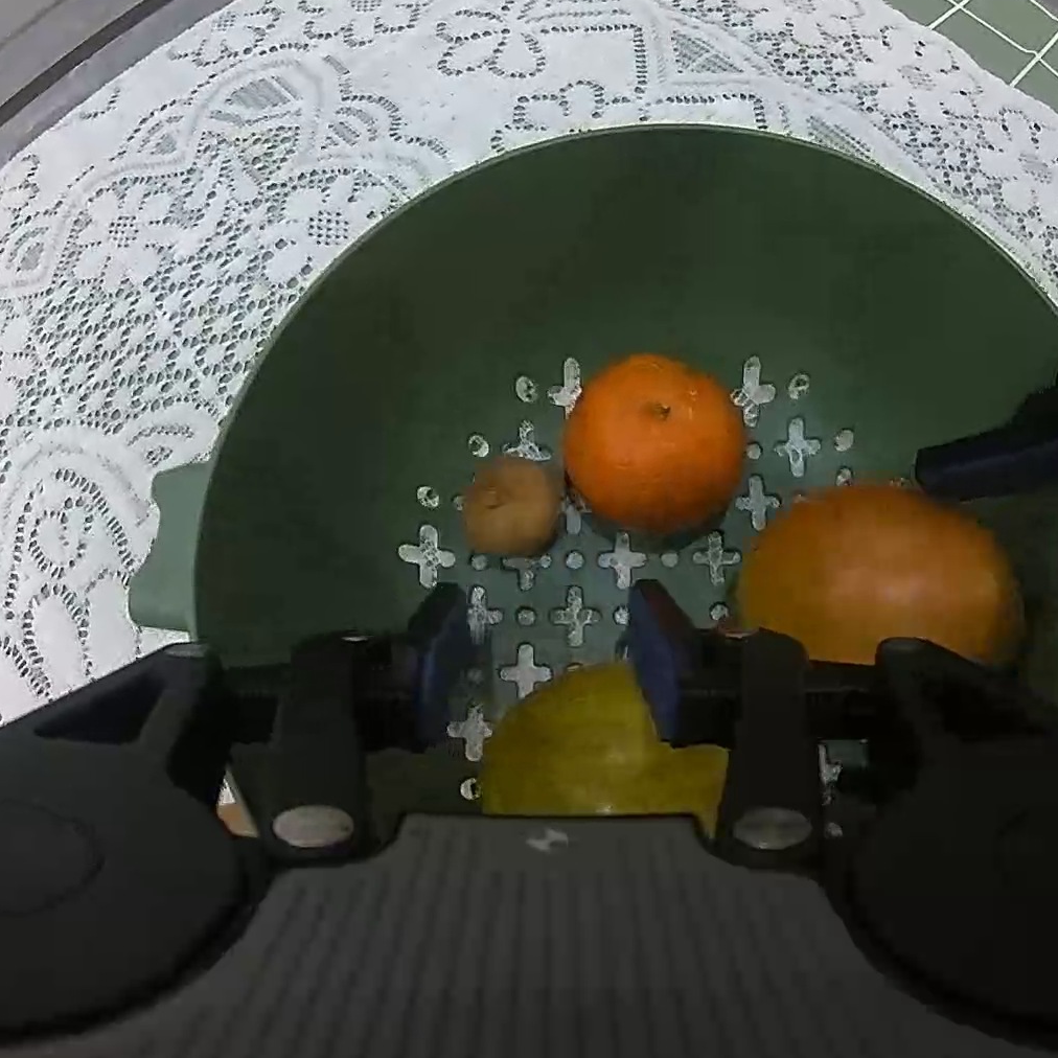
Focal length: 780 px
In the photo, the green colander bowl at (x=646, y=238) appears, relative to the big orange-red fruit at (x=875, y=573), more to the left.
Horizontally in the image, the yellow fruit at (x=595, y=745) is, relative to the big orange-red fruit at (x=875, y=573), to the left.
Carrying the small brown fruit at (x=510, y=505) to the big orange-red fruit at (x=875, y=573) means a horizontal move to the right in the frame.
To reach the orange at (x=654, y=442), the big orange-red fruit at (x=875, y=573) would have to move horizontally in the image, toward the left.
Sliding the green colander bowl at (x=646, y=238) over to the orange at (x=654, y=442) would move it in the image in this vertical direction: down.
